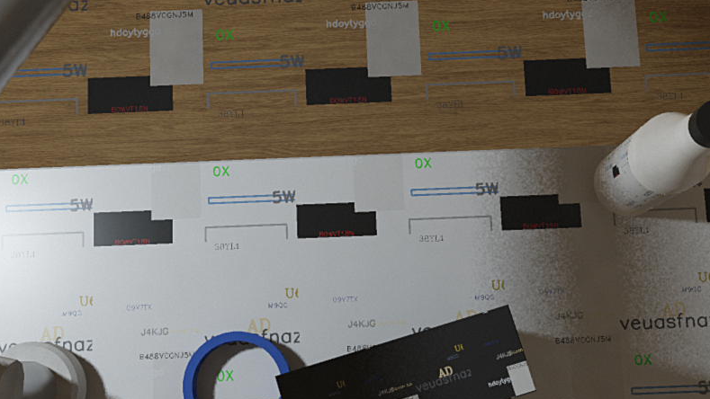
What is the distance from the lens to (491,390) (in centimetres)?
66.1

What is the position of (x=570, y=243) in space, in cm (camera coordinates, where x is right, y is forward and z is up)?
(19.1, 90.1, -3.9)

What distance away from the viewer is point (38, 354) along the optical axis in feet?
2.790

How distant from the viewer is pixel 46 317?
0.890 meters

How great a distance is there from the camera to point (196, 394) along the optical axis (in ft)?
2.876

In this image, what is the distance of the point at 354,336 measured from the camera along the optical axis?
2.912 ft

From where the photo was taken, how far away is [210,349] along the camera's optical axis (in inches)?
33.94

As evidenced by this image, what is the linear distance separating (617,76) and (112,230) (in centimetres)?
111.6

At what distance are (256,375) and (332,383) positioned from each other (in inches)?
9.19

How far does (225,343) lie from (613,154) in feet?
1.208

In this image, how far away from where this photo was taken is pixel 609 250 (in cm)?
90.0

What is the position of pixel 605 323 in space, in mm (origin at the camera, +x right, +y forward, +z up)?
(218, 889, -109)

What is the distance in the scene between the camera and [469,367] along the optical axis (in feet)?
2.177

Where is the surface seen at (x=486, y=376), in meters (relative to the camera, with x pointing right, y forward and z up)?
(0.086, 0.663, -0.115)

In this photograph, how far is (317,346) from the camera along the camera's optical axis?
88.6cm
